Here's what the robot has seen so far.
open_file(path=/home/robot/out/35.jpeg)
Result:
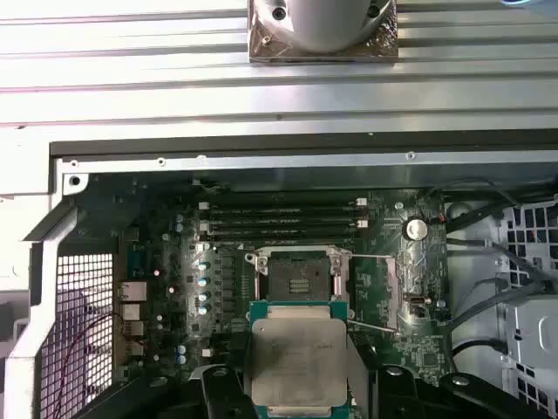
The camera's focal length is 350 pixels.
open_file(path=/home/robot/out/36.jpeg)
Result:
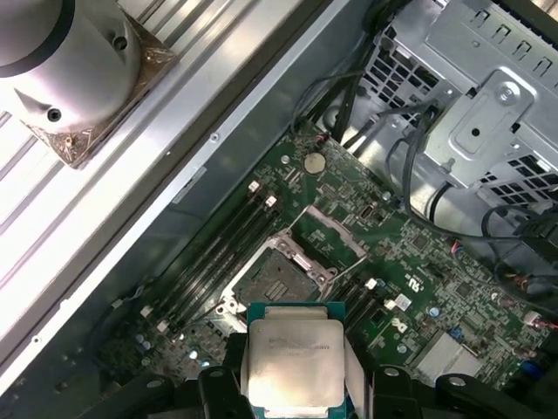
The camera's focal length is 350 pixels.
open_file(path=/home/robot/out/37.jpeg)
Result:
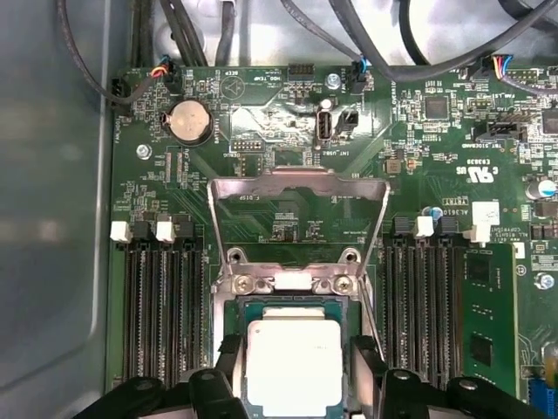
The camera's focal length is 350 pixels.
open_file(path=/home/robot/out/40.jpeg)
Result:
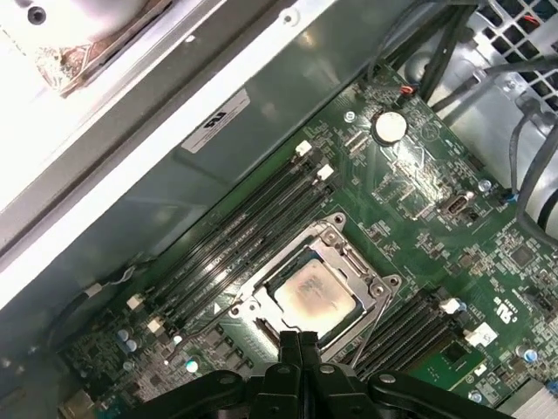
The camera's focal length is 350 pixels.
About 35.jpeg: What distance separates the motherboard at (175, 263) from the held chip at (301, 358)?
Estimated: 211 millimetres.
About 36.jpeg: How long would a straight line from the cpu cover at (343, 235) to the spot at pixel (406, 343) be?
Around 114 millimetres, point to point.
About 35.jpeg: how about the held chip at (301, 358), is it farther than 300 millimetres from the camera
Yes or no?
No
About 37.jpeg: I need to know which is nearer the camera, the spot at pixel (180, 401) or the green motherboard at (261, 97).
The closer one is the spot at pixel (180, 401).
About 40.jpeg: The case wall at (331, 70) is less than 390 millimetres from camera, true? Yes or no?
Yes
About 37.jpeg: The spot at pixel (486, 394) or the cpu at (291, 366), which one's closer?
The spot at pixel (486, 394), I think.
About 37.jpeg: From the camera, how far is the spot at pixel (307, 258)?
The spot at pixel (307, 258) sits about 168 millimetres away.
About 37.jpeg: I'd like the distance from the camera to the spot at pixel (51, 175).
I'd say 132 millimetres.
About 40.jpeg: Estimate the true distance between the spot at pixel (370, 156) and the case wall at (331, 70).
Best guess: 72 millimetres.
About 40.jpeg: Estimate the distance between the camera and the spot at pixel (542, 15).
Maybe 194 millimetres.
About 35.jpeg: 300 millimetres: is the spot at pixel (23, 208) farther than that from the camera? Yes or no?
No
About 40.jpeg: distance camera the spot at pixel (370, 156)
Around 233 millimetres.
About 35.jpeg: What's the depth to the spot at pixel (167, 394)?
Roughly 98 millimetres from the viewpoint.
